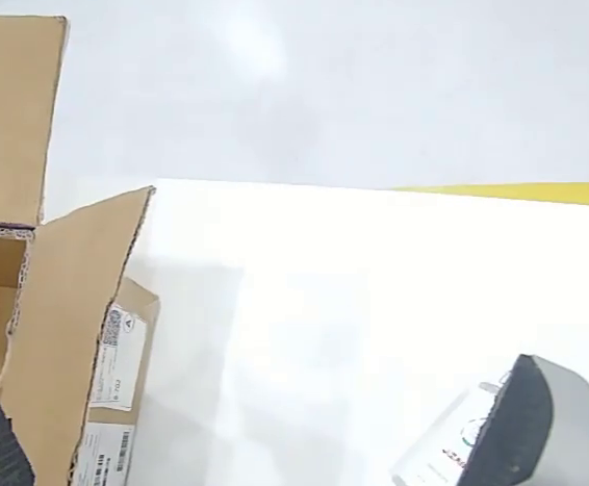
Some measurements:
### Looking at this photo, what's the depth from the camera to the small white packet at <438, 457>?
around 12.2in

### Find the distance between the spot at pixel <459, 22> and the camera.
around 45.4in

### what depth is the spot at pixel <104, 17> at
around 53.6in

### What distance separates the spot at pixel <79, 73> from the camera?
around 51.4in

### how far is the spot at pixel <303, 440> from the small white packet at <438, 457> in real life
around 4.1in

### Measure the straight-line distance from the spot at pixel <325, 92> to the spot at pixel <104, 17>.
around 25.3in

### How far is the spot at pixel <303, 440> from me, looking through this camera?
around 14.3in

